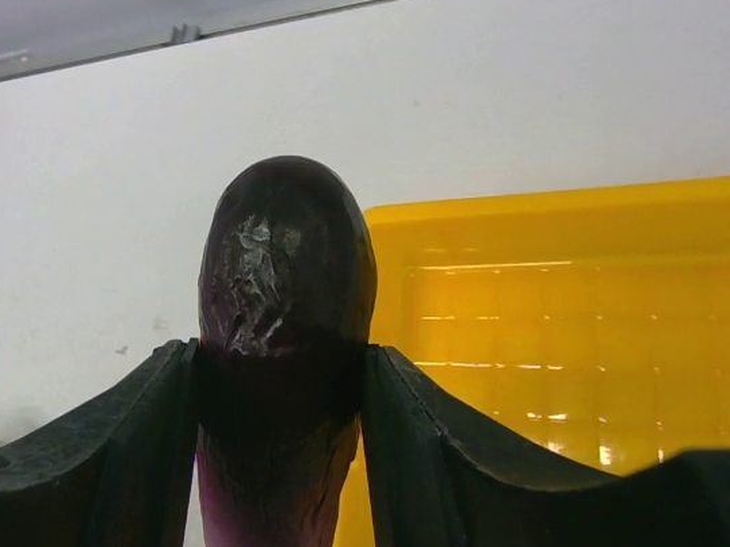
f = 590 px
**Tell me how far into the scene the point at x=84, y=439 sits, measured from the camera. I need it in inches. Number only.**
3.1

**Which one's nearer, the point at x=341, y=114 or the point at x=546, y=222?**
point at x=546, y=222

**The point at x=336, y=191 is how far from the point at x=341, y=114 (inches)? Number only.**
12.4

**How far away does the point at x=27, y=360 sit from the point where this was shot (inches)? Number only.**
18.1

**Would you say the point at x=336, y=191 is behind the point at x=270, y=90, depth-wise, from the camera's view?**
No

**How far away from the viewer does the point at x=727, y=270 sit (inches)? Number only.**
12.5

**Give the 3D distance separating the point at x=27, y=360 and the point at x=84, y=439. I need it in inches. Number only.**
17.9

